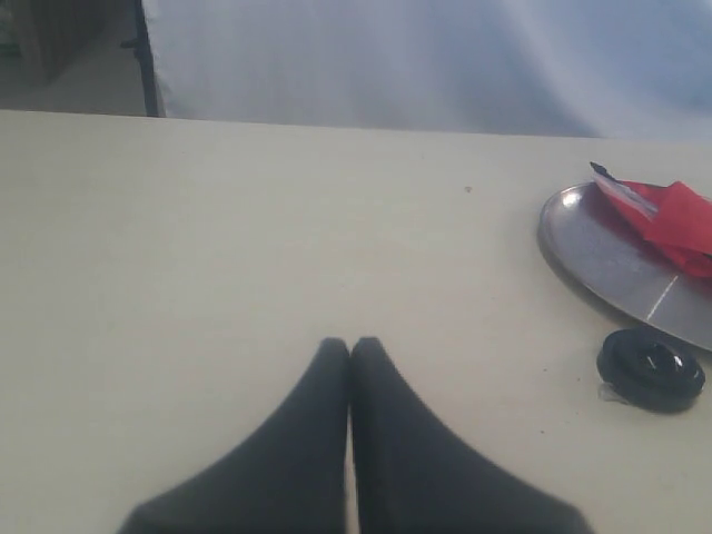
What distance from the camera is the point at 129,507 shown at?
10.12 inches

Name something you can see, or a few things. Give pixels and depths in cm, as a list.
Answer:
- tray (601, 260): 47.2 cm
- flag (673, 224): 49.3 cm

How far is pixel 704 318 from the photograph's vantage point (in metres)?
0.423

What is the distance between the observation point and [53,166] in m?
0.502

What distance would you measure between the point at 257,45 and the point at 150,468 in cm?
72.3

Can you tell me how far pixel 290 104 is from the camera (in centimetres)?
91.4

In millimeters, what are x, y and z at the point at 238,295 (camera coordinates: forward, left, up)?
(386, 81, -37)

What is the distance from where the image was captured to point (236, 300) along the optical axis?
0.380 m

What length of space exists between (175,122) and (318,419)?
59.1 centimetres

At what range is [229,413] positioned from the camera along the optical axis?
0.305 metres

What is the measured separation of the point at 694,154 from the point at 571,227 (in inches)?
13.28

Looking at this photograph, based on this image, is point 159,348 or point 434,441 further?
point 159,348

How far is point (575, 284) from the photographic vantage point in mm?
446

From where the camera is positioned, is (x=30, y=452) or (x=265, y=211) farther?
(x=265, y=211)

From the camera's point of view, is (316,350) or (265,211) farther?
(265,211)

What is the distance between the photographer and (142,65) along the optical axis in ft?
2.872

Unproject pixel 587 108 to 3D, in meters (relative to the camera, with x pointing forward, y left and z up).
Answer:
(0.963, -0.408, 0.234)

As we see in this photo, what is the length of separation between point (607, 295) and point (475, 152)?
26.1 cm
